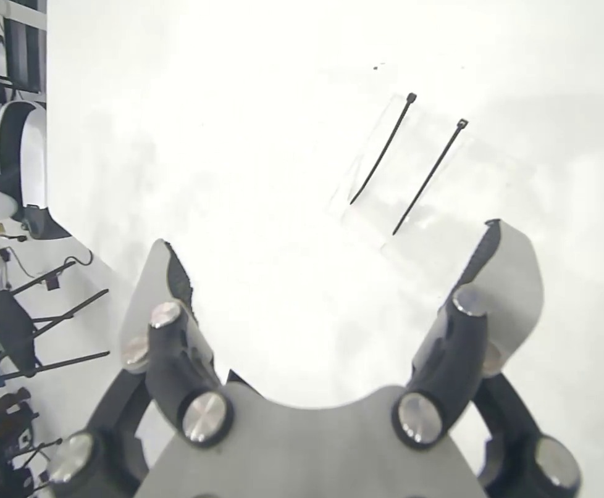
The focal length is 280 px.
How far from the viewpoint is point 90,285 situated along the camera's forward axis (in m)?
1.917

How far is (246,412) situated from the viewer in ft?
0.229

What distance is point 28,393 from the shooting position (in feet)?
10.118

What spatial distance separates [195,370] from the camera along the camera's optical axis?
7.7 cm

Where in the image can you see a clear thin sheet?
(367, 218)

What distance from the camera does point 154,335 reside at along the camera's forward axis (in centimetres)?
8.0

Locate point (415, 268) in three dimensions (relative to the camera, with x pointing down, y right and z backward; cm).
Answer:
(1.4, 9.0, -21.0)

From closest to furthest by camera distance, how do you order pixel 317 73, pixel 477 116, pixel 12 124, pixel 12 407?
pixel 477 116 → pixel 317 73 → pixel 12 124 → pixel 12 407

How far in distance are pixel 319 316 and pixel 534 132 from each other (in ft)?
0.739

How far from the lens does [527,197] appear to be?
16.0cm

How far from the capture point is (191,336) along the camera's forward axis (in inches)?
3.35

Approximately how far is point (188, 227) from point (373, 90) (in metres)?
0.275

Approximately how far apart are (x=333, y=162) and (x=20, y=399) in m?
4.092

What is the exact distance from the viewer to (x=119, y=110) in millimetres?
382

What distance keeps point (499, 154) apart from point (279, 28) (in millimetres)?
213

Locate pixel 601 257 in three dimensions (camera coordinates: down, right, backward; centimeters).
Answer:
(0.5, 18.2, -14.6)

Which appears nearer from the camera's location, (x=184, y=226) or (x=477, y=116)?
(x=477, y=116)

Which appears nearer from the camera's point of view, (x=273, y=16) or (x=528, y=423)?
(x=528, y=423)
